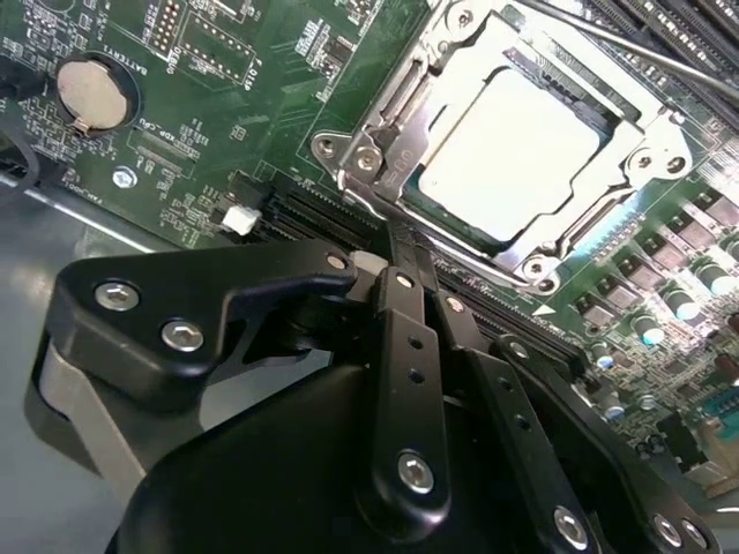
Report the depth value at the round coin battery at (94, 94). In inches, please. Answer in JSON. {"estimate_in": 5.2}
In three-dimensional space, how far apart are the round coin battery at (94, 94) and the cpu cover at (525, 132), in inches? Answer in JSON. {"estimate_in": 5.0}
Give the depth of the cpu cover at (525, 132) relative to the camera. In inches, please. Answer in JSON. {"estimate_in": 5.1}
